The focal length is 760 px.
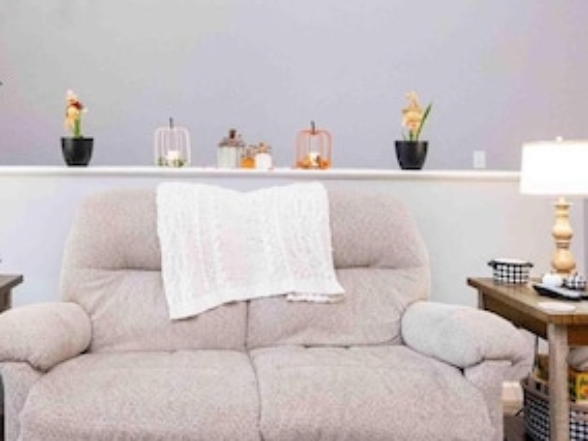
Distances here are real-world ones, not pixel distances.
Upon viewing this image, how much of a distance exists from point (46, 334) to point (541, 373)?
166 cm

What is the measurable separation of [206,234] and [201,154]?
279 cm

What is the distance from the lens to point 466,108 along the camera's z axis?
218 inches

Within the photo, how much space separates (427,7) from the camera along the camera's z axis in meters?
5.55

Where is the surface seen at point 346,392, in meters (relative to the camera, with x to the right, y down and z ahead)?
(0.14, 0.45, 1.99)

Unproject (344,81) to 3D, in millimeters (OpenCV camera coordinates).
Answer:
(329, -946, 5455)

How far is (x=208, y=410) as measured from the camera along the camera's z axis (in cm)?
189

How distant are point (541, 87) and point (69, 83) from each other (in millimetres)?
3255

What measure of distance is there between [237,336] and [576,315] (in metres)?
1.03

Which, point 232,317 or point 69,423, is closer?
point 69,423

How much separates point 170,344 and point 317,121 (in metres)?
3.22

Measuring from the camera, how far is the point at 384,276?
8.97 feet

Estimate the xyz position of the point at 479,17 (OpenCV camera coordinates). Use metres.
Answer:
(1.24, -1.37, 5.58)

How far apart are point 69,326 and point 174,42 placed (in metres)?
3.49

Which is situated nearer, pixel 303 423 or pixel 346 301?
pixel 303 423

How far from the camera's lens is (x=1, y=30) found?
515 centimetres

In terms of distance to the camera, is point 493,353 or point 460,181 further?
point 460,181

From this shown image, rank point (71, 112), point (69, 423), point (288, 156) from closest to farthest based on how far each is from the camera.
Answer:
point (69, 423), point (71, 112), point (288, 156)

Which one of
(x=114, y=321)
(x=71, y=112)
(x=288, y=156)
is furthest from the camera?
(x=288, y=156)

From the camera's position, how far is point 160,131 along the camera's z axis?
196 inches

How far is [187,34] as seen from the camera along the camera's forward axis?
536cm

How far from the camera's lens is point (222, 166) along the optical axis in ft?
13.0

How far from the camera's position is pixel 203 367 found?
213cm
